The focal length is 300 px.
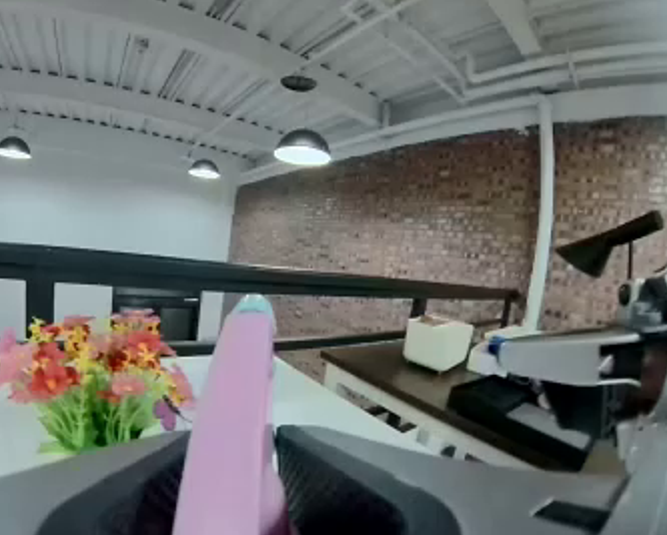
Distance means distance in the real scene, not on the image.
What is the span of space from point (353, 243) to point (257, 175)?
2545 millimetres

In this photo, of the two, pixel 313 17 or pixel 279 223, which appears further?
pixel 279 223

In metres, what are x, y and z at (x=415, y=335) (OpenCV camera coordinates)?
(0.244, 0.196, 0.901)

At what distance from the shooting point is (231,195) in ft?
18.41

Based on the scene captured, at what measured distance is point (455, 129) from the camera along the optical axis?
2.97m

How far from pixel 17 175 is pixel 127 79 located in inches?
93.73

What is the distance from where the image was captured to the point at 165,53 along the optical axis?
246.3 cm

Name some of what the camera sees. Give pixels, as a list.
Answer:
- pink spray bottle (225, 437)

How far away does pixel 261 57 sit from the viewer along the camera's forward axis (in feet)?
7.84

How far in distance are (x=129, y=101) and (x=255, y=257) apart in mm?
3214

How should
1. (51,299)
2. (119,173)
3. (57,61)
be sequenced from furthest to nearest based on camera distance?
1. (119,173)
2. (57,61)
3. (51,299)

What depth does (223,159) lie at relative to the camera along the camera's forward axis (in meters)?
5.37

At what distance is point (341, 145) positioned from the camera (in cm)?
391.0

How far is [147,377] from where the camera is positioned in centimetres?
21.3

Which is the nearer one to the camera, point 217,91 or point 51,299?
point 51,299

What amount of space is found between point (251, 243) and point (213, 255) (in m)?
0.86

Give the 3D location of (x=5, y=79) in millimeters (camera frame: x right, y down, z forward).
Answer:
(-3640, -2393, 1859)

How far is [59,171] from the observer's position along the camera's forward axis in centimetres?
329.9
